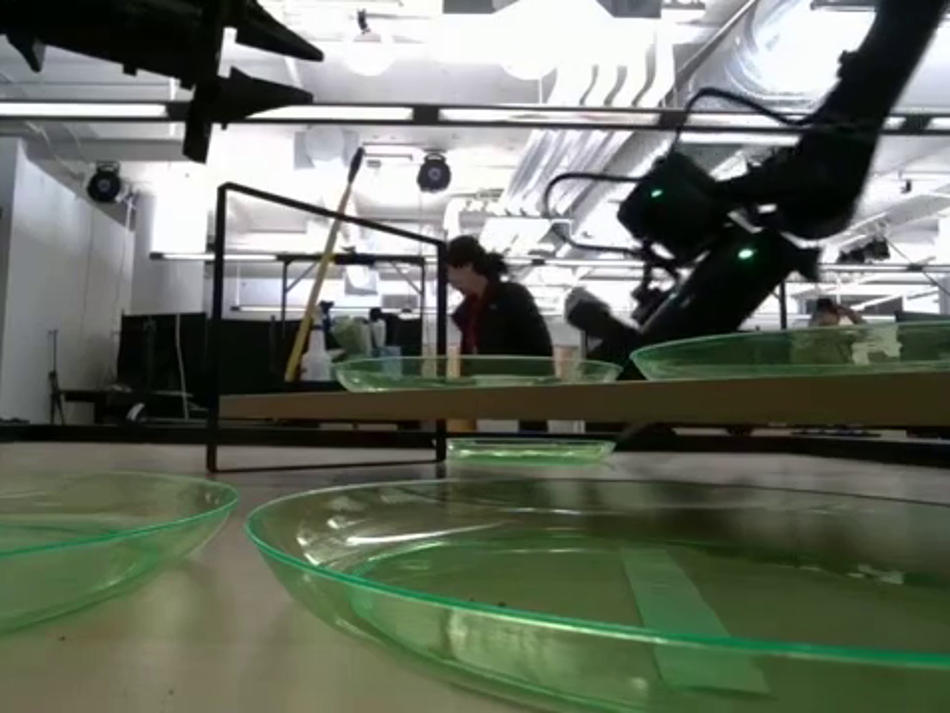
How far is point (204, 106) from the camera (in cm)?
53.0
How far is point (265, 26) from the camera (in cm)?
49.3
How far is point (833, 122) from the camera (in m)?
0.459
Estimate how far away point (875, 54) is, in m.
0.454
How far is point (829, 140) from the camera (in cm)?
45.4
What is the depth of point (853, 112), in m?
0.458
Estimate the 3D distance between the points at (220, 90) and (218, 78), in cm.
1.4
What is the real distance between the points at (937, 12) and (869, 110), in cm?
7.1
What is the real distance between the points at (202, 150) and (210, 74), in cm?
6.0
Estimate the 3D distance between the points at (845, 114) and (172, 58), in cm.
49.1
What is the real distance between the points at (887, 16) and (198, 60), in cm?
51.0
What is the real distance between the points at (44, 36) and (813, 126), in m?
0.556
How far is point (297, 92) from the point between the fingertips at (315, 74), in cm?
2.1
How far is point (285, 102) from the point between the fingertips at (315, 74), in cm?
3.4
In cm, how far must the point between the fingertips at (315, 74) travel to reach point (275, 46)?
4.8
